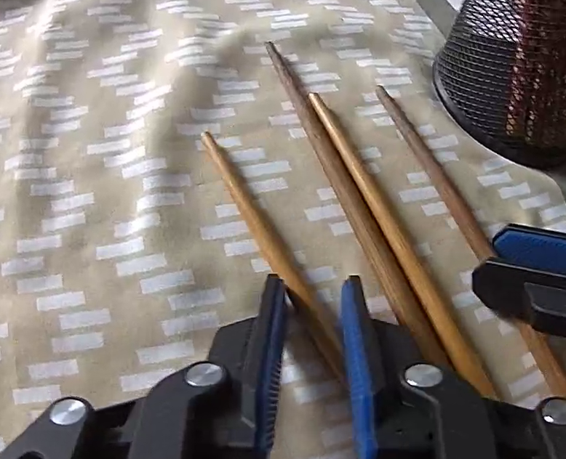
which one is more distant the table @ (29, 173) or the surface at (391, 91) -> the surface at (391, 91)
From where this photo was taken, how far away is the surface at (135, 91)? Round it. -> 16 cm
Estimate how far from the lens the surface at (60, 285) is. Round it. -> 13 cm
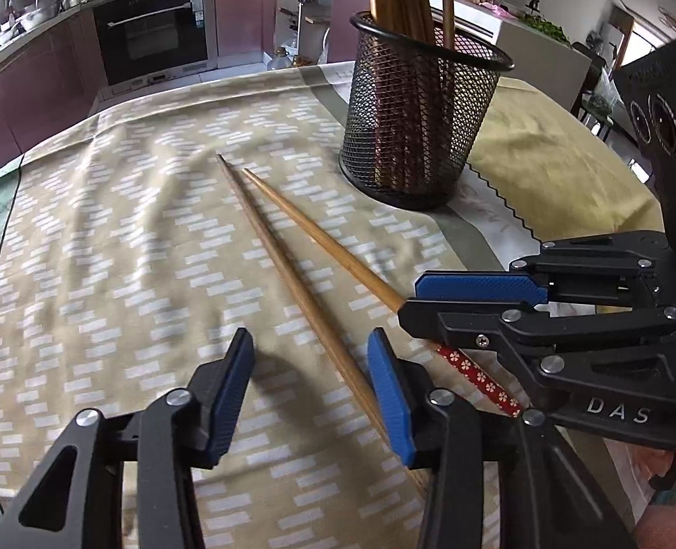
which one is more distant the oven @ (151, 29) or the patterned tablecloth @ (99, 232) -> the oven
From where this photo was taken, how far away is the plain chopstick @ (286, 274)? Round it. -> 14 cm
Estimate how far from the lens the surface at (426, 93) is. Round it. -> 13 cm
